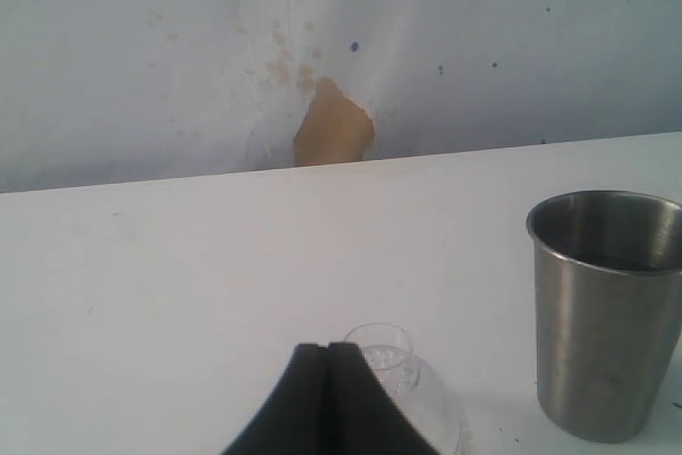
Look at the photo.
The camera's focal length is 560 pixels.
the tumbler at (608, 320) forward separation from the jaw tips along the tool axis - 0.141 m
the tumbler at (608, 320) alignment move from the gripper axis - 0.141 m to the right and 0.068 m down
